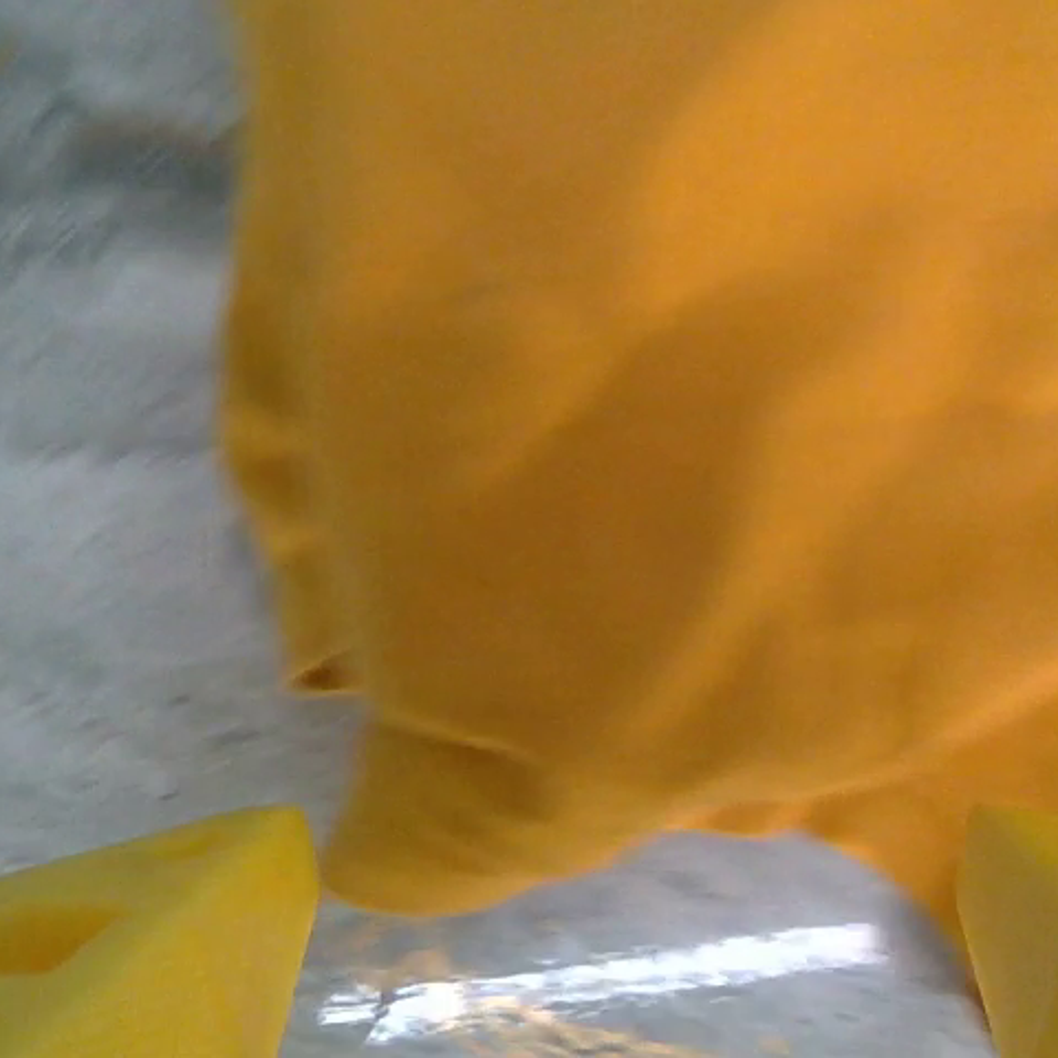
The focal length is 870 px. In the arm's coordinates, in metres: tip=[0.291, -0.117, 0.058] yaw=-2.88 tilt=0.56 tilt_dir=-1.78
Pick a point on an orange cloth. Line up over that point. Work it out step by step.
Orange cloth: at (772, 408)
Going straight down, the gripper lands at: (576, 787)
Gap right in the picture ≈ 0.028 m
Gap up in the picture ≈ 0.055 m
Picture right, in the arm's axes = (cos(yaw), sin(yaw)) = (cos(-2.88), sin(-2.88)) = (-0.966, -0.259)
Picture up, in the arm's axes = (-sin(yaw), cos(yaw)) = (0.259, -0.966)
Move = gap right * picture right + gap up * picture up = 0.028 * (-0.966, -0.259) + 0.055 * (0.259, -0.966) = (-0.013, -0.060) m
Goal = tip + move = (0.291, -0.117) + (-0.013, -0.060) = (0.278, -0.177) m
Distance to move = sqrt((-0.013)^2 + (-0.060)^2) = 0.061 m
Lined up before the move (within 0.02 m)? 0.061 >= 0.02, so no
